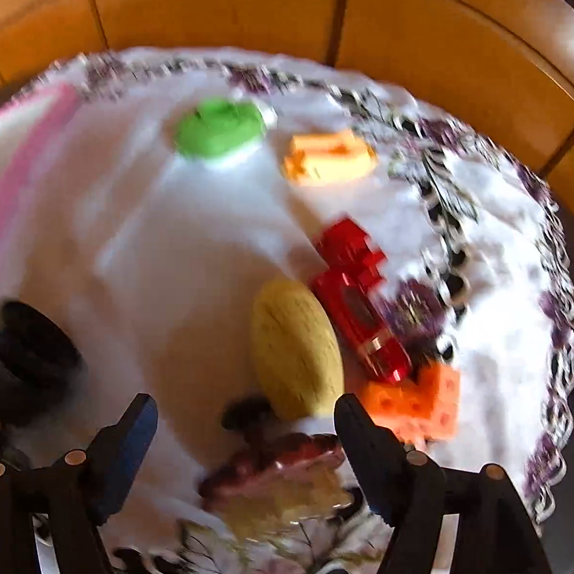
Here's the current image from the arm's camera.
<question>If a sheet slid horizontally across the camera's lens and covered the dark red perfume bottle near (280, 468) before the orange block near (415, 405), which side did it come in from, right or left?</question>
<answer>Left.</answer>
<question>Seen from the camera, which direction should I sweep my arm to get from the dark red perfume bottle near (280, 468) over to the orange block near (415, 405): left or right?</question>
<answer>Right.</answer>
